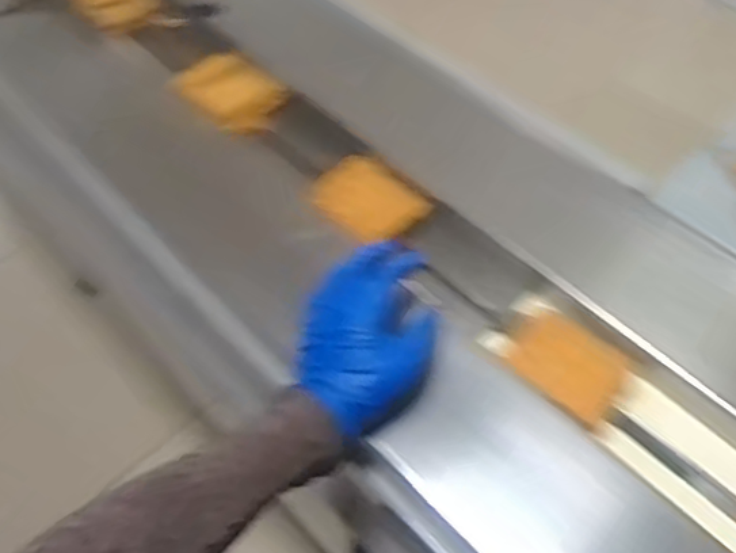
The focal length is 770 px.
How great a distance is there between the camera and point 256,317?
762 millimetres

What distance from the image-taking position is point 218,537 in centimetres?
46.9

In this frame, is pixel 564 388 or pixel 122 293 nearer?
pixel 564 388

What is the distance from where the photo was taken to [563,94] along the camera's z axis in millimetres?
1400

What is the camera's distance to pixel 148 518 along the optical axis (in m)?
0.434

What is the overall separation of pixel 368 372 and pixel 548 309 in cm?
18.0

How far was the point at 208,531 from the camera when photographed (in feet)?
1.509

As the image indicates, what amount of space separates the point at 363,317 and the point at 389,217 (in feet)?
0.573

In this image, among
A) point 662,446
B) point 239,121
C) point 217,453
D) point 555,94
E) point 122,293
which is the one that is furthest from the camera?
point 122,293

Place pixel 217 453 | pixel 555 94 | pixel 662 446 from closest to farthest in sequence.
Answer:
pixel 217 453 < pixel 662 446 < pixel 555 94

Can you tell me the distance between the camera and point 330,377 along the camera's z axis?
0.557 meters

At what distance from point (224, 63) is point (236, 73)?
17 millimetres

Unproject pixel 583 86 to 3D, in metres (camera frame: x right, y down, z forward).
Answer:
(0.400, -0.354, 1.413)

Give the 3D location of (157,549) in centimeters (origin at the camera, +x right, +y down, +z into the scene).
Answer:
(-11.5, 14.9, 43.4)

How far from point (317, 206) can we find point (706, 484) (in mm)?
398

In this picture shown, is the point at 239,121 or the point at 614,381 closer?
the point at 614,381

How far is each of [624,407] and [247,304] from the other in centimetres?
36.4

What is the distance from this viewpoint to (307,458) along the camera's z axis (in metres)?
0.514

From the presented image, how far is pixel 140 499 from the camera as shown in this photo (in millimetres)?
442

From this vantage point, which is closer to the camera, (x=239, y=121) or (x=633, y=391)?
(x=633, y=391)

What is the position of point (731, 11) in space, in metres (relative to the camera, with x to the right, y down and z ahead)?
(0.759, -0.554, 1.578)

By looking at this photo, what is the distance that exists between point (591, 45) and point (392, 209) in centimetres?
87.6

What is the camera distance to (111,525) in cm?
42.6
